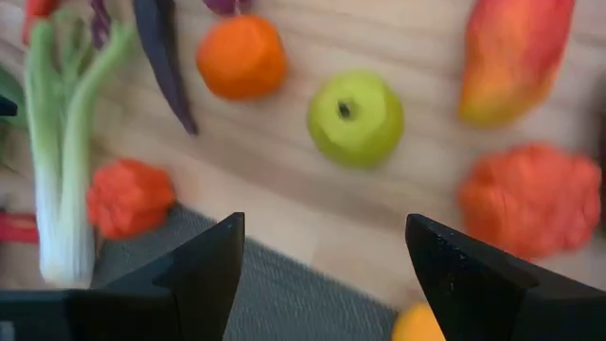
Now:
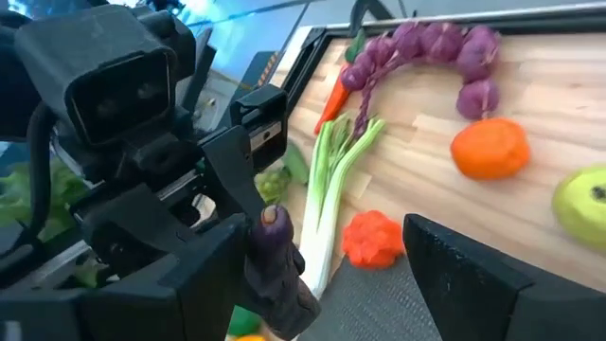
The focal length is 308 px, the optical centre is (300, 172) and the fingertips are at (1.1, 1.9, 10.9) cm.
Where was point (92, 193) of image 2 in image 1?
out of view
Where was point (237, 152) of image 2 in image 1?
out of view
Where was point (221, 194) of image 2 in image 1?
out of view
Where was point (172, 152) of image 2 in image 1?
out of view
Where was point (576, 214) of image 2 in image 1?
[324, 136]
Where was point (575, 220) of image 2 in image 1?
[326, 142]
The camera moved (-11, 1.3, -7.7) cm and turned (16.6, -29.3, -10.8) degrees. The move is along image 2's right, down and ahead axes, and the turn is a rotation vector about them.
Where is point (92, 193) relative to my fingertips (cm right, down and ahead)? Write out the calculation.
Same point in image 1: out of view, so can't triangulate
Depth by eye ≈ 13.6 cm
Right of the camera = (x - centre x) * depth / focal length = (92 - 300) * 13.6 / 308 = -9.2 cm
Down from the camera = (y - centre y) * depth / focal length = (193 - 172) * 13.6 / 308 = 0.9 cm
From the fingertips = (right, down, depth) - fingertips = (-9.2, 0.9, 13.6) - (1.1, 1.9, 10.9) = (-10.3, -1.0, 2.7) cm
Would closing now pinch that exact spot? no
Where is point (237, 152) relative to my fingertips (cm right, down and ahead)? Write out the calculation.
Same point in image 1: out of view, so can't triangulate
Depth by eye ≈ 16.2 cm
Right of the camera = (x - centre x) * depth / focal length = (237 - 300) * 16.2 / 308 = -3.3 cm
Down from the camera = (y - centre y) * depth / focal length = (152 - 172) * 16.2 / 308 = -1.1 cm
From the fingertips = (right, down, depth) - fingertips = (-3.3, -1.1, 16.2) - (1.1, 1.9, 10.9) = (-4.4, -3.0, 5.3) cm
Would closing now pinch that exact spot? no
